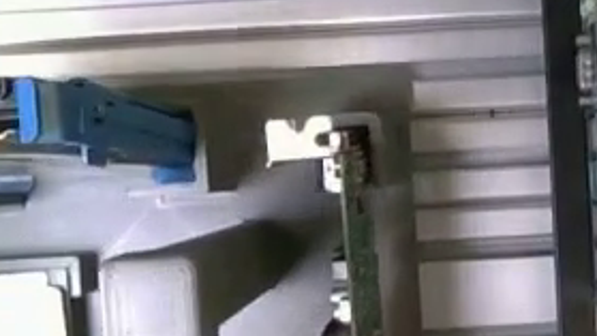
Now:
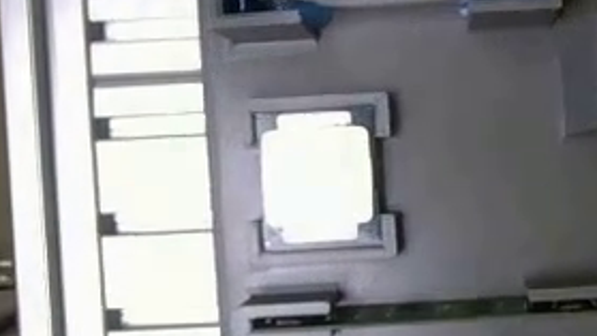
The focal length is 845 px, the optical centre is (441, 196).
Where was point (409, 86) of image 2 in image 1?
[103, 249]
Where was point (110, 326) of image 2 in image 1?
out of view
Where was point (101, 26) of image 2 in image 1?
out of view
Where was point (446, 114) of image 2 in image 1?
hidden
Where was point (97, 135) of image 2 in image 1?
out of view
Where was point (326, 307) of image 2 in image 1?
out of view
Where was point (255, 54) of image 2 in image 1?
out of view
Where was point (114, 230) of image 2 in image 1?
out of view
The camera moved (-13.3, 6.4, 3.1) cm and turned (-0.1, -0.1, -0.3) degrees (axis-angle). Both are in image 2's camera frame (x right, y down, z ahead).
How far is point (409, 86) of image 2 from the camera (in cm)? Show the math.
In image 1: (103, 249)
Lens distortion: small
Without the rotation = (103, 249) rotated by (0.1, 0.1, 0.3) degrees = (104, 246)
Parallax in x = 104 - 409 = -305 px
Pixels from centre = 104 - 441 = -337 px
Depth = (focal length × move right - pixels from centre × move ahead) / parallax = (845 × (-13.3) - (-337) × 3.1) / (-305) = (-11238.5 - (-1044.7)) / (-305) = -10193.8 / (-305) = 33.4 cm
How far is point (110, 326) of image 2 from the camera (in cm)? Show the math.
In image 1: out of view, so can't triangulate
Depth by eye ≈ 35.1 cm
